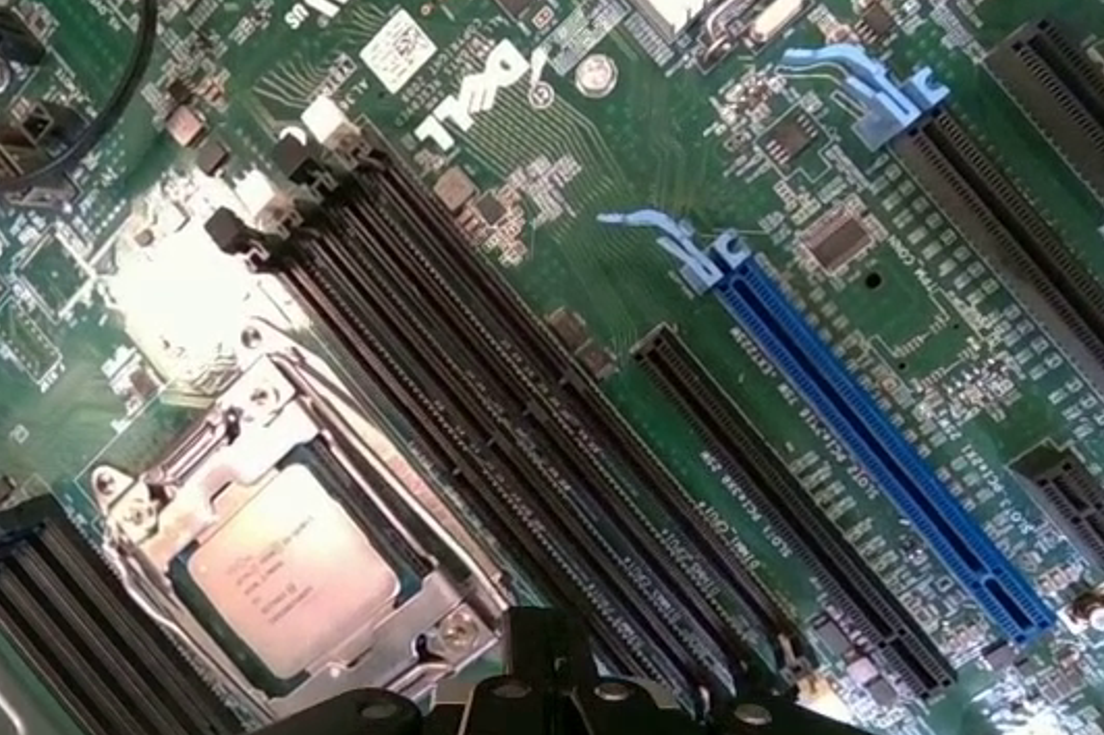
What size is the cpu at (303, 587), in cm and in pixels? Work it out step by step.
Actual size ≈ 3.8 cm
Opposite edges: (238, 513), (348, 638)
Apparent size = √((348 - 238)² + (638 - 513)²) = 167 px
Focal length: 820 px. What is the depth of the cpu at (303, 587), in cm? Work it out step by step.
Distance = focal length · actual size / apparent size = 820 · 3.8 / 167 = 18.7 cm
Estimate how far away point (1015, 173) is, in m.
0.147
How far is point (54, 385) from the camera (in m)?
0.203
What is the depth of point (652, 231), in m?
0.163
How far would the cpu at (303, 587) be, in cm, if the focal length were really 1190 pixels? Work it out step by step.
Distance = focal length · actual size / apparent size = 1190 · 3.8 / 167 = 27.1 cm
